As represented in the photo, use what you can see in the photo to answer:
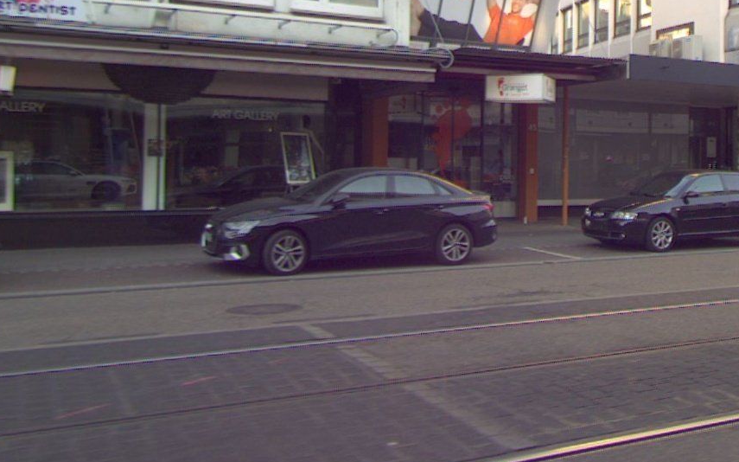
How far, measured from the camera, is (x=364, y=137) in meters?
19.2

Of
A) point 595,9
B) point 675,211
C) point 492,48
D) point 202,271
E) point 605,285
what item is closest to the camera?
point 605,285

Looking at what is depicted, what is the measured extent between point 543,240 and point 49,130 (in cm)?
1622

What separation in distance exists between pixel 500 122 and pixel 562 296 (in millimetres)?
12997

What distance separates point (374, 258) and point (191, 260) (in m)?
2.65

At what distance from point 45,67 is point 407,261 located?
6855 millimetres

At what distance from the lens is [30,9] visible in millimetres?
13657

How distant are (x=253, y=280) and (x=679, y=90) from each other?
47.8ft

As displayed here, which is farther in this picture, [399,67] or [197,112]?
[197,112]

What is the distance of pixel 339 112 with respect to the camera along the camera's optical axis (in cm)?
1950

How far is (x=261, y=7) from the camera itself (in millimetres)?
16389

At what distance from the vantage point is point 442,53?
1572 centimetres

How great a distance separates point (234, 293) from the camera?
1021 centimetres

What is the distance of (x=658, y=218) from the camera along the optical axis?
14845mm

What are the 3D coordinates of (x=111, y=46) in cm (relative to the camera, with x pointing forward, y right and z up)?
(1383, -393, 278)

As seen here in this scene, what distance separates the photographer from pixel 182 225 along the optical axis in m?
15.8

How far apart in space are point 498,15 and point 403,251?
789cm

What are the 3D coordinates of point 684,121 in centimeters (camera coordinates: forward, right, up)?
(2338, 905, 297)

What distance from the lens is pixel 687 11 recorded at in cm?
2616

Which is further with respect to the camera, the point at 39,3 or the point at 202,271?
the point at 39,3

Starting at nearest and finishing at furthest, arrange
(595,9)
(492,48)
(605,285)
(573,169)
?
(605,285) → (492,48) → (573,169) → (595,9)

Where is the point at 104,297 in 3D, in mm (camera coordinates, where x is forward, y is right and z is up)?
(10094, -2854, -670)

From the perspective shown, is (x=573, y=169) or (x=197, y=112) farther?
(x=197, y=112)
